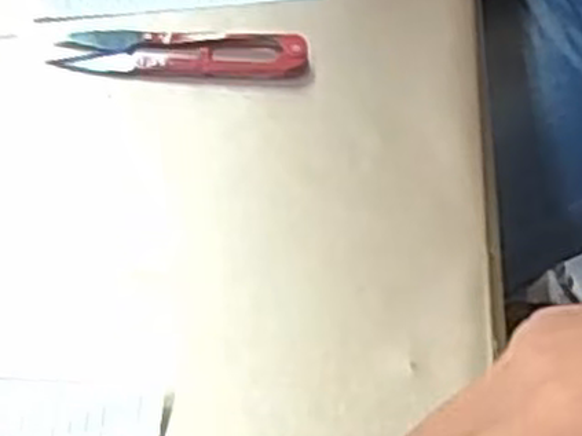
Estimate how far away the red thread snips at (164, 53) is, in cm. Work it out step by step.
Edges: (51, 56), (310, 63)
Actual size ~ 12.2 cm
Size in pixels = sqrt((310 - 51)**2 + (63 - 56)**2) = 259 px
Focal length ~ 1010 px
Depth = focal length * actual size / size in pixels = 1010 * 12.2 / 259 = 47.6 cm
